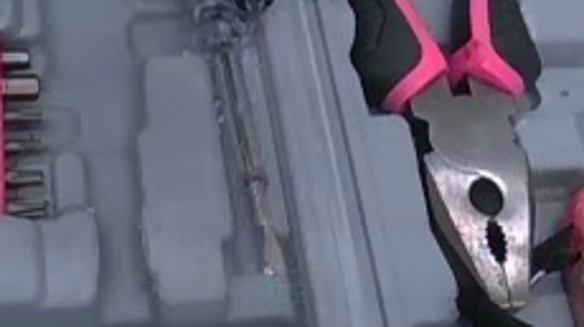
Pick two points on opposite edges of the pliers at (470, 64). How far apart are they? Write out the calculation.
Actual size ≈ 4.6 cm
Endpoints: (365, 91), (534, 48)
Apparent size = √((534 − 365)² + (91 − 48)²) = 174 px
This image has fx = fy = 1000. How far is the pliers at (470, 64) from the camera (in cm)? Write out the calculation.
Depth = focal length × actual size / apparent size = 1000 × 4.6 / 174 = 26.4 cm
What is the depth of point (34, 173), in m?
0.23
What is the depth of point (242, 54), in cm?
24.1
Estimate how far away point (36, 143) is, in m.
0.23
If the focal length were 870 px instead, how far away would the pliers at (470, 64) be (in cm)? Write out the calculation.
Depth = focal length × actual size / apparent size = 870 × 4.6 / 174 = 23.0 cm
